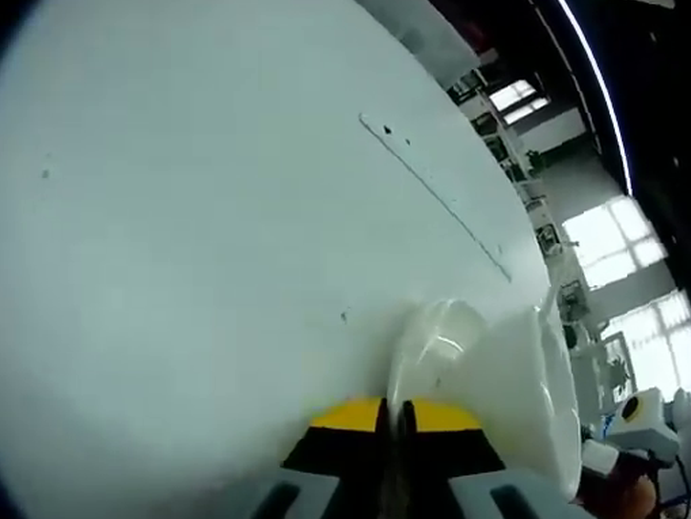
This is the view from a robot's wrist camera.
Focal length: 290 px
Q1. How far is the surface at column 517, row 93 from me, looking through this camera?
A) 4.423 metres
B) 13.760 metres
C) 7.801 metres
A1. A)

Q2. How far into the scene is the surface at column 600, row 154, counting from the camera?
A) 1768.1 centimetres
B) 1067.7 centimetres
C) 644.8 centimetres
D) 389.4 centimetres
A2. D)

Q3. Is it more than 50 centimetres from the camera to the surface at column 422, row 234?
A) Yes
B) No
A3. B)

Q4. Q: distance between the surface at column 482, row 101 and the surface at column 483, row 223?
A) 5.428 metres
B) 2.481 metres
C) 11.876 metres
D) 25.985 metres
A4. A)

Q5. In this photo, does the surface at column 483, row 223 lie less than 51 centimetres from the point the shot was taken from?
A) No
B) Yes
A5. B)

